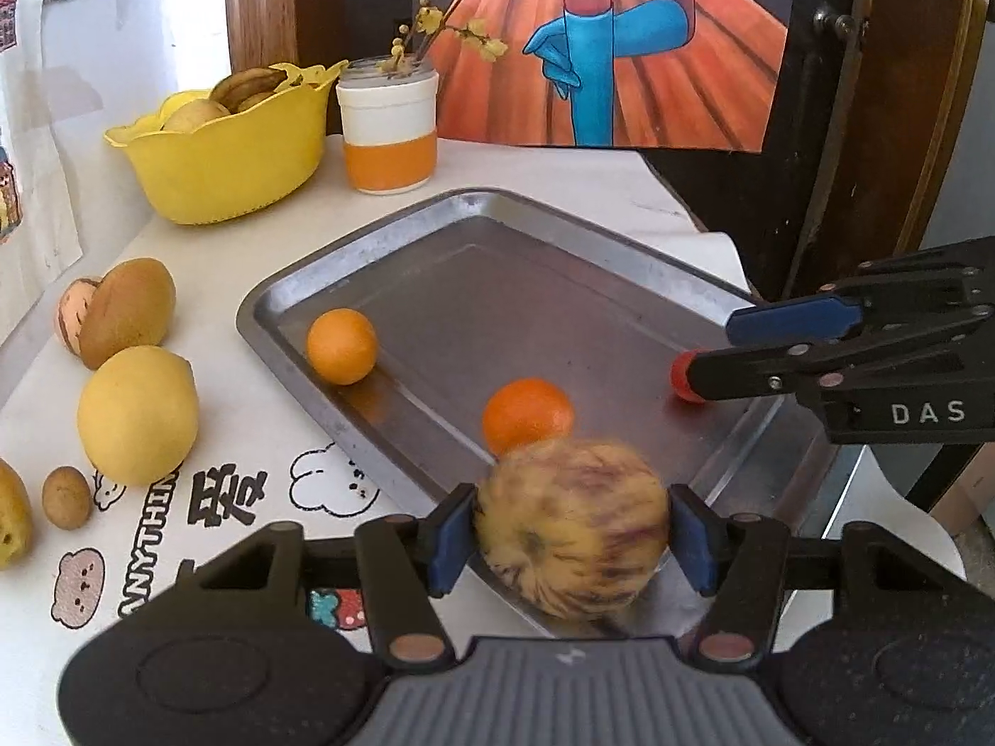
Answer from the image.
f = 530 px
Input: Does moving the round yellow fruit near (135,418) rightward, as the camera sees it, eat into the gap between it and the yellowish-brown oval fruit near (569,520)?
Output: yes
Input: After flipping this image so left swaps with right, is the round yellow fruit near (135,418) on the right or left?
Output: right
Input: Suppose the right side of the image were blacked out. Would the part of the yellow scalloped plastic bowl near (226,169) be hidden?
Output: no
